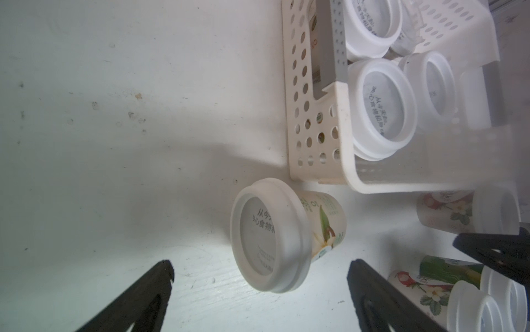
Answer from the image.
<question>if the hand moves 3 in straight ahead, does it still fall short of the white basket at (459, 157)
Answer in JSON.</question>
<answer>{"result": true}</answer>
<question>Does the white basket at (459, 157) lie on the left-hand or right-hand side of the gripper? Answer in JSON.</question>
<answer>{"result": "right"}</answer>
